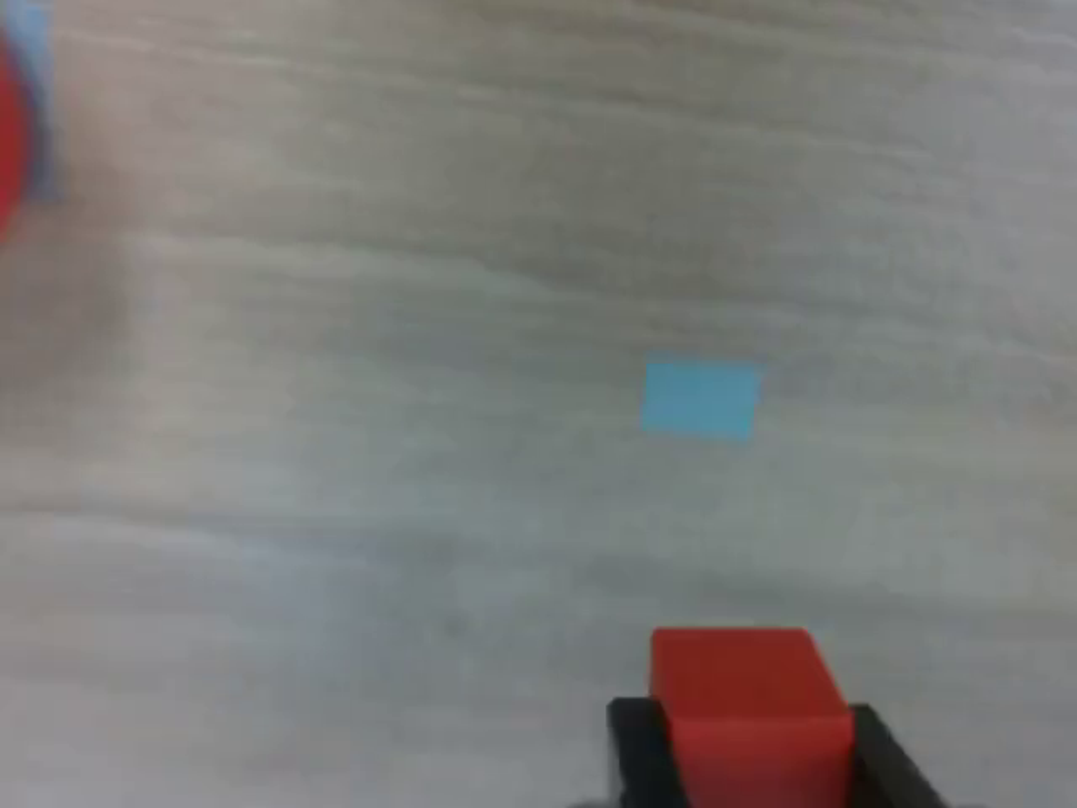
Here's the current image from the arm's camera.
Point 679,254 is 0.0 centimetres above the table.
